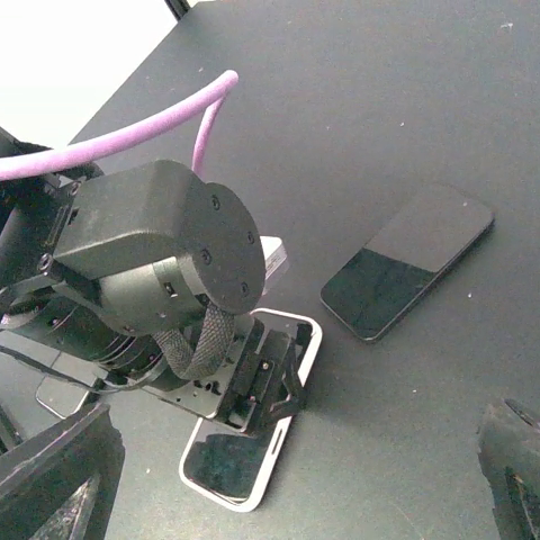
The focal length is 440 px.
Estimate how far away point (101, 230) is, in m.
0.156
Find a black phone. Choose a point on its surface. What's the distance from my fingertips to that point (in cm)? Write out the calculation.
Where the fingertips would meet: pixel (300, 424), depth ≈ 9.6 cm
Black phone: pixel (439, 225), depth ≈ 36.3 cm
Forward = object depth - fingertip depth = 36.3 - 9.6 = 26.7 cm
Right of the fingertips ≈ 12.2 cm
Down from the fingertips ≈ -7.1 cm
Straight-line distance = √(forward² + right² + down²) = √(26.7² + 12.2² + (-7.1)²) = 30.2 cm
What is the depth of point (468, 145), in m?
0.399
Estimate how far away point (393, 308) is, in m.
0.343
